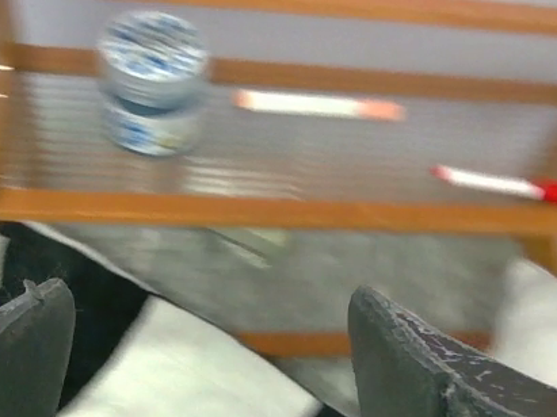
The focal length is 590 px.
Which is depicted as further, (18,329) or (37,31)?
(37,31)

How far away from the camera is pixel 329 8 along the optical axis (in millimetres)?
295

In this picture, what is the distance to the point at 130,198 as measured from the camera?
0.363 m

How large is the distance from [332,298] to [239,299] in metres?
0.086

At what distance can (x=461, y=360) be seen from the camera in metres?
0.097

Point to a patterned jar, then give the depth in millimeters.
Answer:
(155,81), 338 millimeters

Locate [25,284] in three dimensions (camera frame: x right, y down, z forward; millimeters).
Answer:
(-199, 60, 442)

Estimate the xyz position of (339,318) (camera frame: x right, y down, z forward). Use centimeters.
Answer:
(5.3, 9.9, 52.4)

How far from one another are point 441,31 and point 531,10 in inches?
6.17

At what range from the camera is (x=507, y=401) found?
0.259 ft

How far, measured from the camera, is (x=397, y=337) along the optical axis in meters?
0.107

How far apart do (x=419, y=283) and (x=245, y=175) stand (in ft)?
0.792

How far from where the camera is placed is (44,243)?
0.454 meters

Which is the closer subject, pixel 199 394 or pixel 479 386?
pixel 479 386

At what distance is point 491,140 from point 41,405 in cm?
42.5

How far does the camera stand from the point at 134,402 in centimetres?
42.9

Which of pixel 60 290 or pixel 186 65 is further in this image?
pixel 186 65

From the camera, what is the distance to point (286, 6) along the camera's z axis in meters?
0.290
